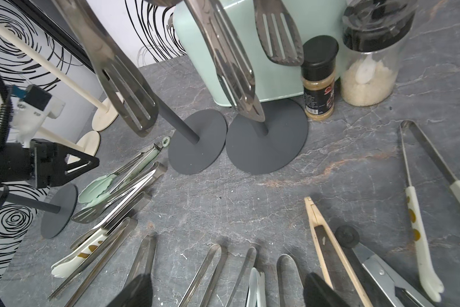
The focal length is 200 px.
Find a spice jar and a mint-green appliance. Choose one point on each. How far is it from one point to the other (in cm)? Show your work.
Spice jar: pixel (321, 47), depth: about 21.5 cm
Mint-green appliance: pixel (315, 12), depth: about 21.5 cm
Difference in the image plane: about 3.7 cm
Depth difference = 21.5 - 21.5 = 0.0 cm
Total distance = sqrt(difference in the image plane^2 + depth difference^2) = sqrt(3.7^2 + 0.0^2) = 3.7 cm
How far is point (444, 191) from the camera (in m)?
0.206
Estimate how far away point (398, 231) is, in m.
0.210
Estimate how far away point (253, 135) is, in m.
0.339
